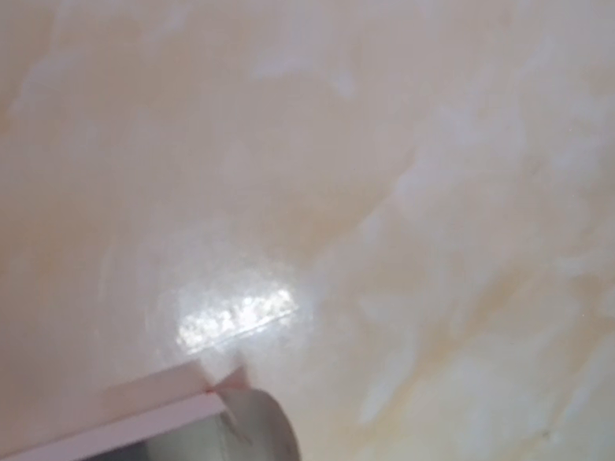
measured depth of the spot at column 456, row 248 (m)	0.108
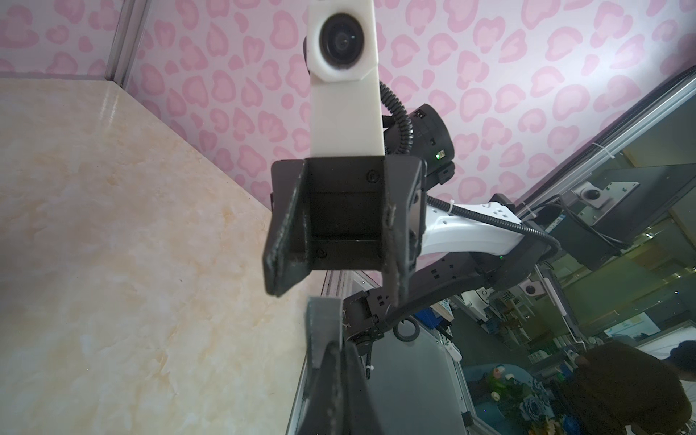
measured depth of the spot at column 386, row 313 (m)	0.418
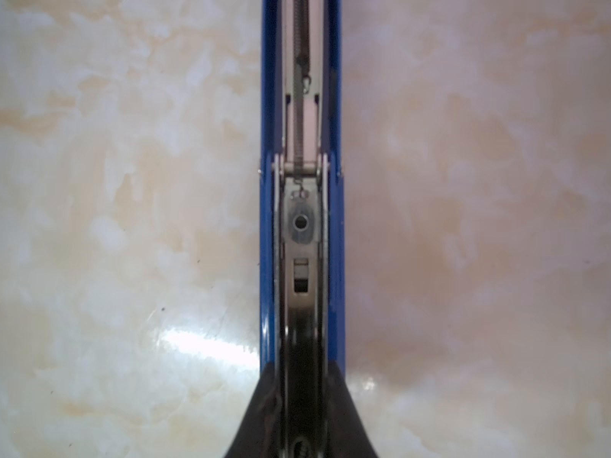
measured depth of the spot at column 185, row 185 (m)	0.113
